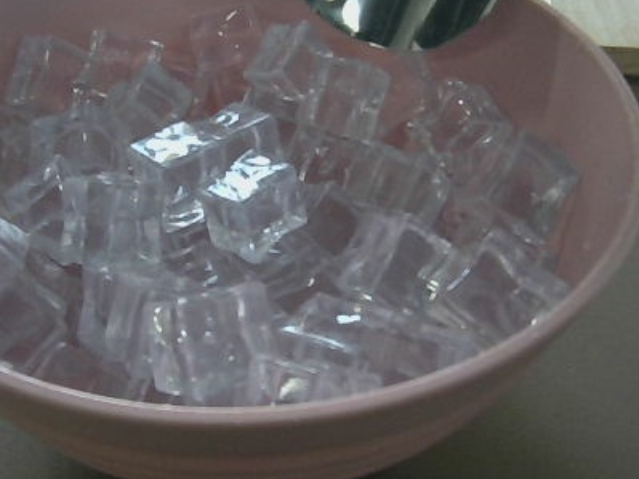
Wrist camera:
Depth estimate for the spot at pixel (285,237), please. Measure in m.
0.220 meters.
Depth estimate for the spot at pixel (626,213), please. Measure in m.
0.163 meters.
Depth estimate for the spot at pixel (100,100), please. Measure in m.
0.244 meters.
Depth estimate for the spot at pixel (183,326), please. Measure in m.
0.170 meters.
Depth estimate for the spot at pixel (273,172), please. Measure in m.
0.218 meters.
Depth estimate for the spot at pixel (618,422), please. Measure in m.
0.242 meters.
